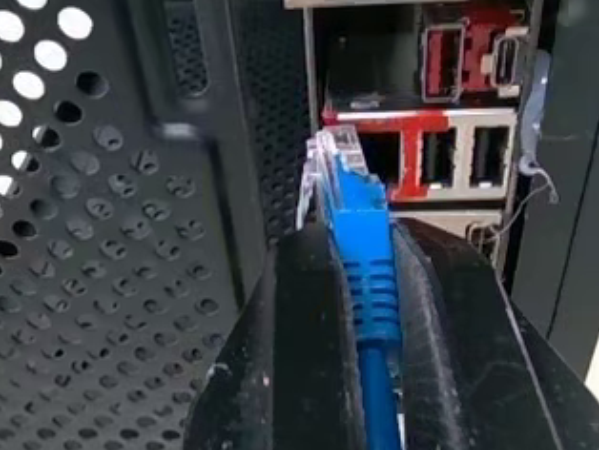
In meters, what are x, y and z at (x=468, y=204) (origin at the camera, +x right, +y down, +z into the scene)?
(0.031, -0.004, 0.137)

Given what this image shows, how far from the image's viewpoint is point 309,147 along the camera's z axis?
0.417 feet

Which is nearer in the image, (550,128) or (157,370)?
(550,128)

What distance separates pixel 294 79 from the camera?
4.84 inches

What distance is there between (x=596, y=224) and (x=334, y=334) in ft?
0.271

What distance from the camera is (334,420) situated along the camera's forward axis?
62mm

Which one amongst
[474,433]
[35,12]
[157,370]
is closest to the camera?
[474,433]

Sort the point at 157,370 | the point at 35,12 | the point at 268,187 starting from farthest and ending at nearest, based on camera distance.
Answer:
the point at 157,370
the point at 268,187
the point at 35,12

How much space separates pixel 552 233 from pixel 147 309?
0.081 meters

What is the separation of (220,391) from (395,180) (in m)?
0.073

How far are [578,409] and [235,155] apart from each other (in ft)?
0.249

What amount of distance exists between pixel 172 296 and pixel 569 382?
0.098 m

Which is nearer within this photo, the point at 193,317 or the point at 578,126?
the point at 578,126

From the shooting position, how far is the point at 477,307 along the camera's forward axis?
0.241 feet

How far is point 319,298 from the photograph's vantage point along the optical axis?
0.075 m

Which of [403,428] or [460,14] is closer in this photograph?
[403,428]

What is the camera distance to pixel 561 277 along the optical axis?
5.72 inches

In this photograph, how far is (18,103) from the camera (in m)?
0.120

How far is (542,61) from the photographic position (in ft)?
0.383

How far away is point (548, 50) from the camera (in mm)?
114

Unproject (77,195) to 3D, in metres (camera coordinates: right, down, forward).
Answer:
(-0.040, -0.005, 0.134)

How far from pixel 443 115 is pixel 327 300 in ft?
0.194

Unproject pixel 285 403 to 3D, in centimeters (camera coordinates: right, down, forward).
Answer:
(-0.1, 1.5, 6.3)
